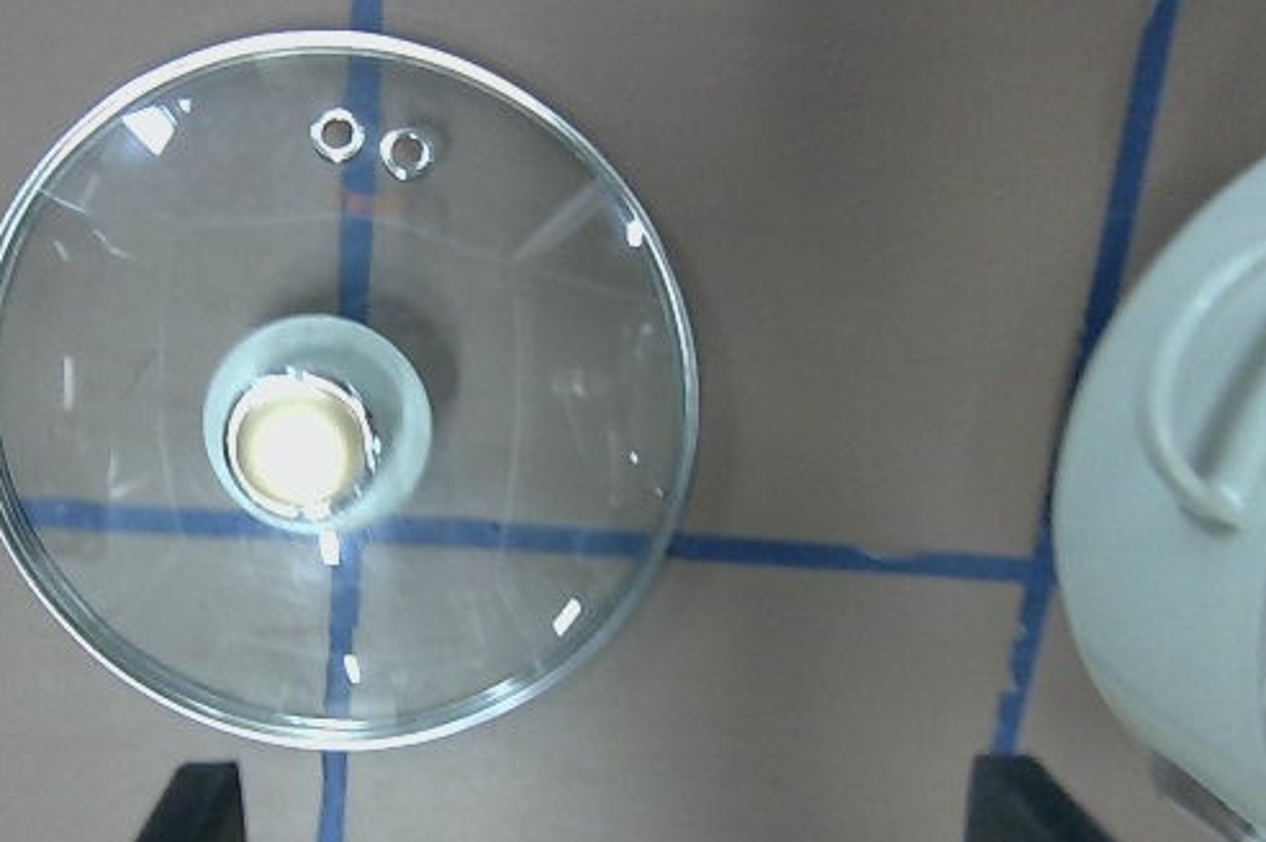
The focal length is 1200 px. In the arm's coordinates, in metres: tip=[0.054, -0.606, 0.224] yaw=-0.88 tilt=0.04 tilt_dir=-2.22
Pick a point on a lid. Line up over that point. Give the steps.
Lid: at (509, 445)
Spot straight below the gripper: (561, 442)
Error right in the picture ~ -0.016 m
Error up in the picture ~ -0.001 m
Picture right, in the arm's axes = (cos(yaw), sin(yaw)) = (cos(-0.88), sin(-0.88)) = (0.637, -0.771)
Picture up, in the arm's axes = (-sin(yaw), cos(yaw)) = (0.771, 0.637)
Move = error right * picture right + error up * picture up = -0.016 * (0.637, -0.771) + (-0.001) * (0.771, 0.637) = (-0.011, 0.012) m
Goal = tip + move = (0.054, -0.606) + (-0.011, 0.012) = (0.043, -0.594) m
Length of the move = sqrt((-0.011)**2 + 0.012**2) = 0.016 m
Already lined up (within 0.02 m)? 0.016 < 0.02, so yes
